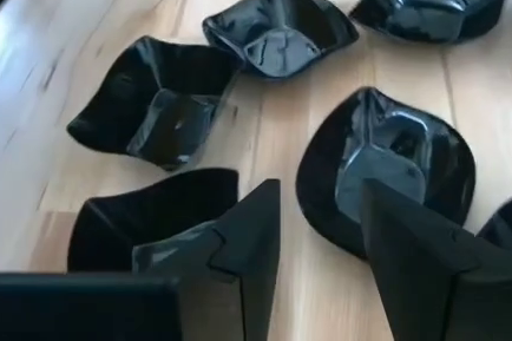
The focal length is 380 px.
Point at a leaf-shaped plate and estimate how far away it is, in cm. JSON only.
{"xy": [387, 163], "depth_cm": 22.0}
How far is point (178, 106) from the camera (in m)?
0.27
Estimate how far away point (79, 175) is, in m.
0.25
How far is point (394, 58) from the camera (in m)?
0.27
